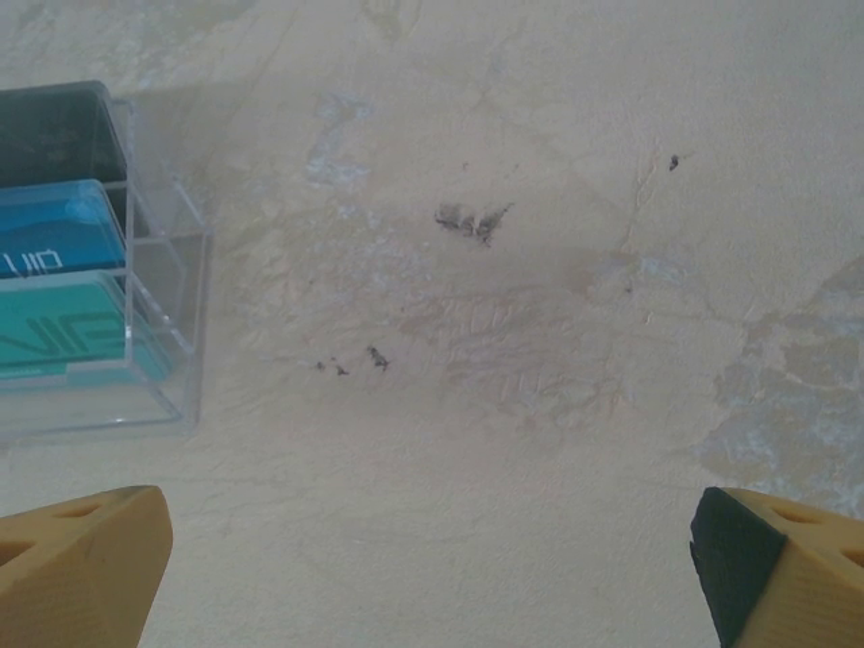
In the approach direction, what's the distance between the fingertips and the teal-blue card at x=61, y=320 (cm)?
10.5 cm
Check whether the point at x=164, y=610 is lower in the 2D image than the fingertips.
Yes
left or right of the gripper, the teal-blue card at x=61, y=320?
Left
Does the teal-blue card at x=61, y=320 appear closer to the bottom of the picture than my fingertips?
No
